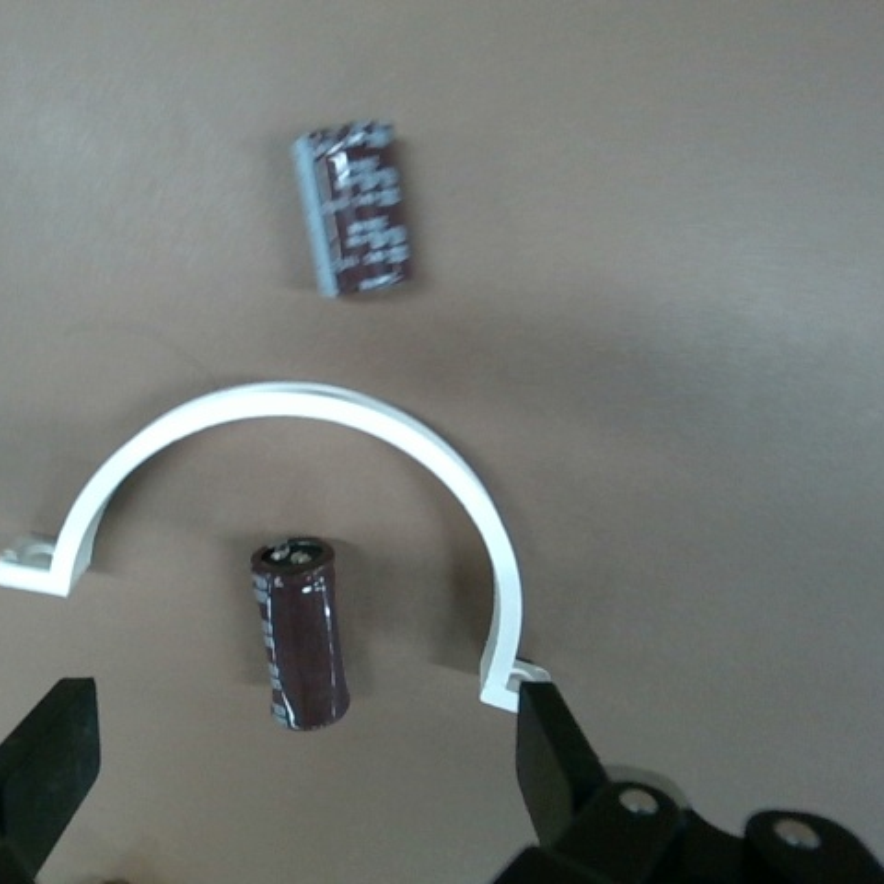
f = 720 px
The distance from the camera to the dark brown electrolytic capacitor at 302,632 is 24.1 centimetres.
